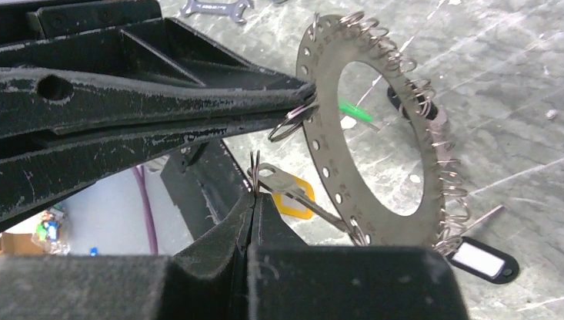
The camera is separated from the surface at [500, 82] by 0.24 metres.
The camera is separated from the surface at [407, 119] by 0.27 metres.
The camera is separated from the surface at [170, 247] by 0.47 metres.
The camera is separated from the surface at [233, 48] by 0.43 metres.
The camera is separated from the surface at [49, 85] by 0.10 metres.
